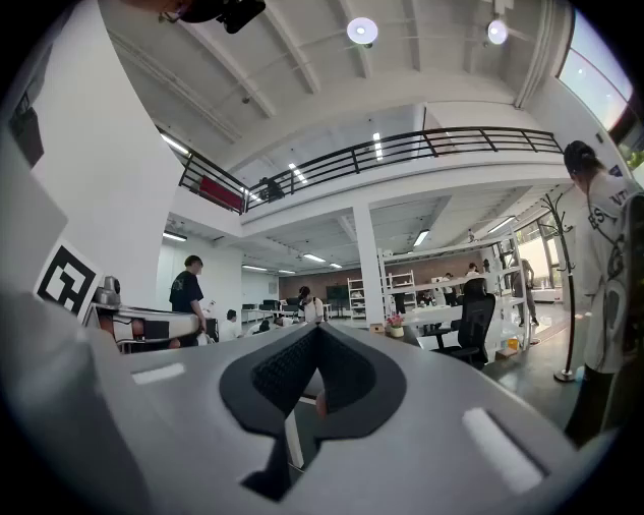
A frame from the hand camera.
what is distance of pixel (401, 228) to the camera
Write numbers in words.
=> three hundred thirty-eight centimetres
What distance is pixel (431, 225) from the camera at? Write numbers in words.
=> two hundred eighty-two centimetres
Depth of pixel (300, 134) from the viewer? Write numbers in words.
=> two hundred ninety-eight centimetres
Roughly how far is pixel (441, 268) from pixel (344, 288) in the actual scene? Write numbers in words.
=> three hundred sixty-seven centimetres
